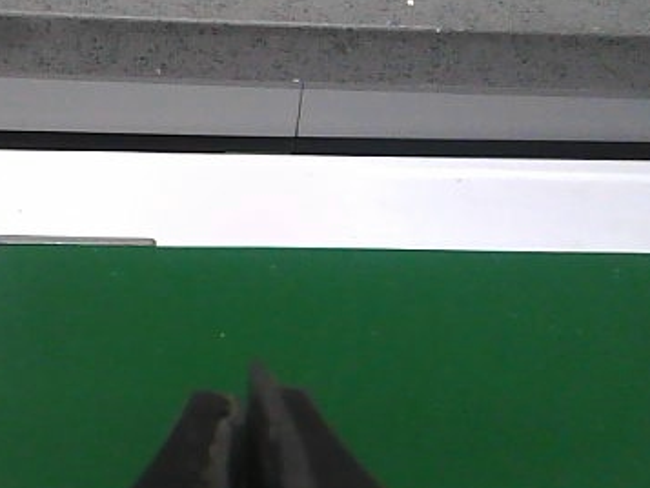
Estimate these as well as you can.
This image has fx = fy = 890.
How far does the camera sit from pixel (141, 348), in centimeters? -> about 36.0 centimeters
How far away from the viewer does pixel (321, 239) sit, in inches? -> about 20.9 inches
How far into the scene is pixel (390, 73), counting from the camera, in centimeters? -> about 55.7 centimeters
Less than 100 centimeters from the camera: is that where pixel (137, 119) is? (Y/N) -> Y
